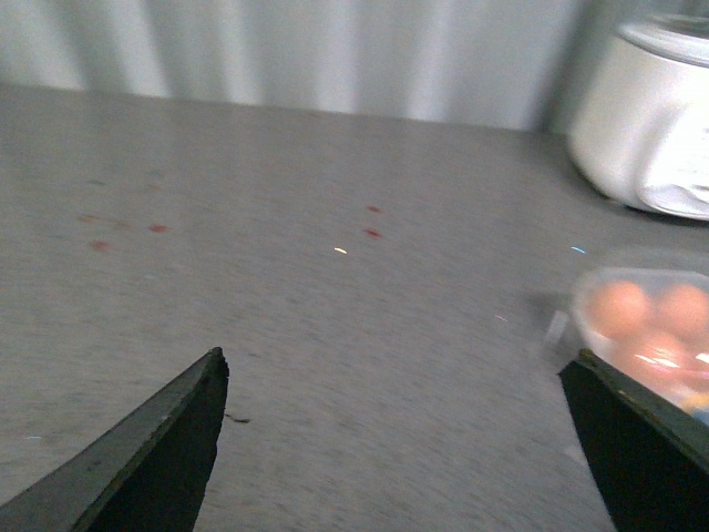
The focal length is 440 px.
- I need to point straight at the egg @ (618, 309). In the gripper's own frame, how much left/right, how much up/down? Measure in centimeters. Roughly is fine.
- 17 cm right; 10 cm down
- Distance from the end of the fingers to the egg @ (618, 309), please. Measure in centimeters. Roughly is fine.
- 25 cm
